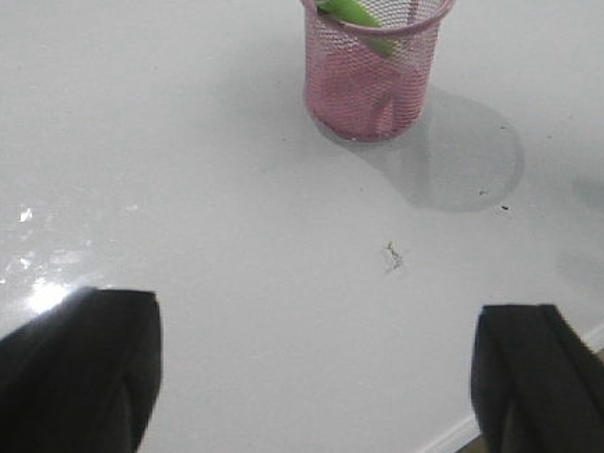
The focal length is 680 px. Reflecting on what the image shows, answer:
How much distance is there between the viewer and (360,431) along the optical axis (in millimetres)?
340

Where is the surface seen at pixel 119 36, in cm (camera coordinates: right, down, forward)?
(-12.8, -13.4, 47.9)

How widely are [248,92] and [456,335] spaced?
0.686ft

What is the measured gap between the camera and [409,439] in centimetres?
33.7

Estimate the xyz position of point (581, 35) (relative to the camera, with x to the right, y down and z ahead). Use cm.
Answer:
(19.9, -13.6, 47.4)

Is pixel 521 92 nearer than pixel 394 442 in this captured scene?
No

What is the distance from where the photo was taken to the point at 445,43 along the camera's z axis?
0.472 m

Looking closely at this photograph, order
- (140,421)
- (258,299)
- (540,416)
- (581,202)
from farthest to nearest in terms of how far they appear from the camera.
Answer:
(581,202), (258,299), (140,421), (540,416)

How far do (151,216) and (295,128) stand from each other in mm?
107

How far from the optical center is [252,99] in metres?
0.448

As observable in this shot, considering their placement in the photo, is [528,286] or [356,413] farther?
[528,286]

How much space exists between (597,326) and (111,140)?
0.307 metres

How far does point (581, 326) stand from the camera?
1.198 feet

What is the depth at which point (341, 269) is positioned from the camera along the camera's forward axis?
38.4cm

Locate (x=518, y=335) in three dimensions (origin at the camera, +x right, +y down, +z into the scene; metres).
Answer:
(0.032, 0.016, 0.101)

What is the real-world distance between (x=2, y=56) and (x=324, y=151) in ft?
0.772

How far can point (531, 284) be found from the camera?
1.237ft

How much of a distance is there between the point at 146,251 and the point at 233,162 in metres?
0.077

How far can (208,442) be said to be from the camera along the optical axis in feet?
1.113

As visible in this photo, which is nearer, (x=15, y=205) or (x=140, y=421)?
(x=140, y=421)

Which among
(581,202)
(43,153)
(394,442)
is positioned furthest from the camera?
(43,153)

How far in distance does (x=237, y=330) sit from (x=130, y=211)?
101 mm

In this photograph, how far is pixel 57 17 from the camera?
490 mm
